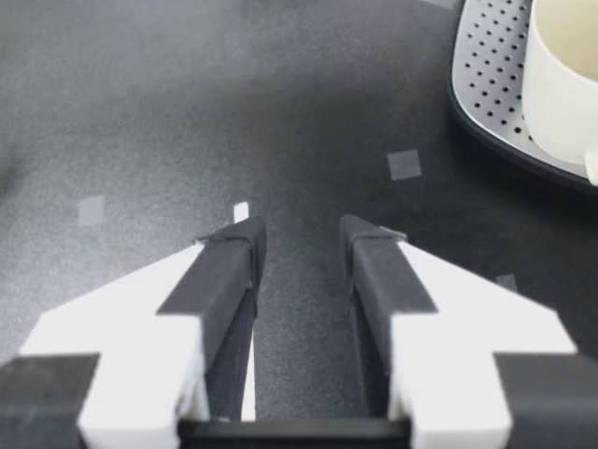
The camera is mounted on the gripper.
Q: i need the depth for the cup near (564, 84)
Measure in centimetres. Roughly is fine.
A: 26 centimeters.
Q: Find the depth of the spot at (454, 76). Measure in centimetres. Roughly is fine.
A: 35 centimeters.
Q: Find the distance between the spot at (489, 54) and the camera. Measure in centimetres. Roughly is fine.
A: 36 centimeters.
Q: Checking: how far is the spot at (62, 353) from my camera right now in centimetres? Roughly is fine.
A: 6 centimeters.
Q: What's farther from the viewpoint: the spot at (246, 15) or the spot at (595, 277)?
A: The spot at (246, 15).
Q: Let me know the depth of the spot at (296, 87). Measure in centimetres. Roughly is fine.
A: 41 centimeters.
